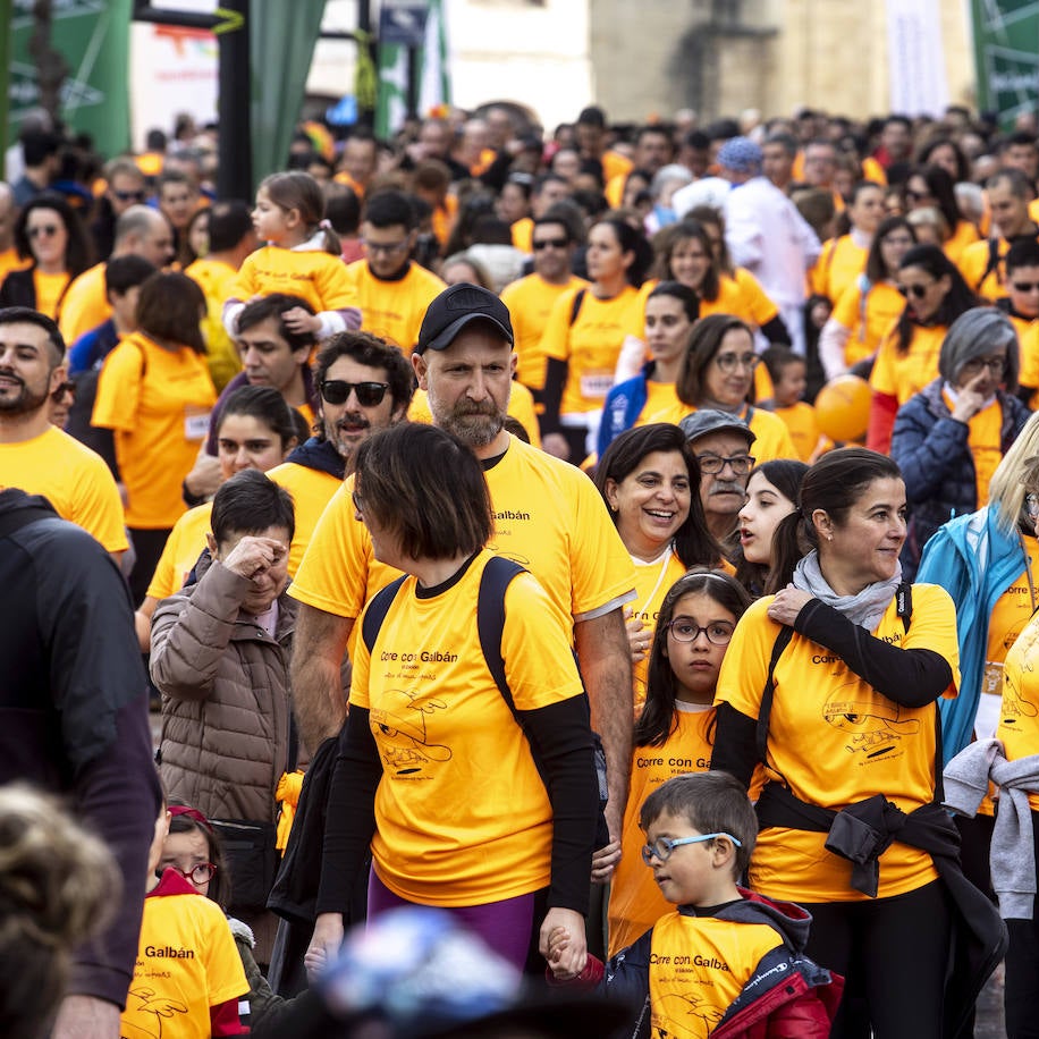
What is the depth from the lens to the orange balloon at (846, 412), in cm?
1979.7
